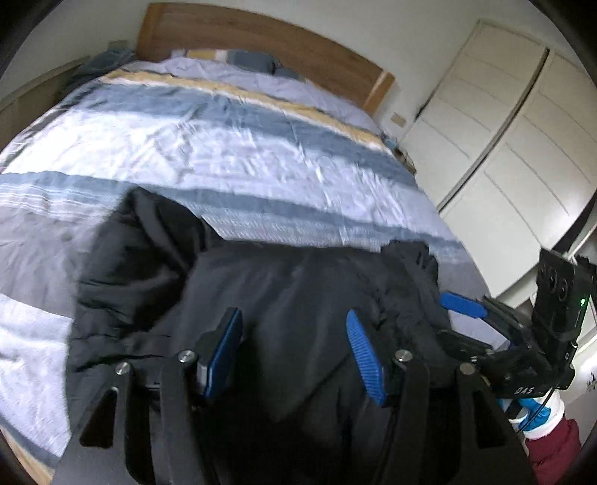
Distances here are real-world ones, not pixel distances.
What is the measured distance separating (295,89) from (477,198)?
1385mm

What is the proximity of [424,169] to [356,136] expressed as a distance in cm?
91.8

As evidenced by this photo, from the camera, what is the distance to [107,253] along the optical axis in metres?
0.144

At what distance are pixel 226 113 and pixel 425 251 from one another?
27.66 inches

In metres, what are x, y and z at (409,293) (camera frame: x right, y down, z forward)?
(0.115, 0.044, 0.206)

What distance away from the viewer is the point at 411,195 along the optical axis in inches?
34.01

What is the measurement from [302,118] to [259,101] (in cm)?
21.7

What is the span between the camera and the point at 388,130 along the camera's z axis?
1758 mm

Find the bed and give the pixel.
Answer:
[262,49]

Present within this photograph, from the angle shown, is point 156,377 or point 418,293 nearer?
point 156,377

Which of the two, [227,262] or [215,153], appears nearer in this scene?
[227,262]

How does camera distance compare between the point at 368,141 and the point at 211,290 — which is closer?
the point at 211,290

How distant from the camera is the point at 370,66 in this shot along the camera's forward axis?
1.221 meters

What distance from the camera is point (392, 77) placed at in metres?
1.274

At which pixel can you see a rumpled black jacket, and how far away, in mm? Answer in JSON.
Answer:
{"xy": [262, 299], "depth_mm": 159}

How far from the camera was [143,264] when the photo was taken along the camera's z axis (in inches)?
6.32

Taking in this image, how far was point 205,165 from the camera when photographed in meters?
0.431

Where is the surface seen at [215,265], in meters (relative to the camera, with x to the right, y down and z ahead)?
(-0.064, 0.013, 0.180)

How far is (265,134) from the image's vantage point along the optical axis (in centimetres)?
64.4
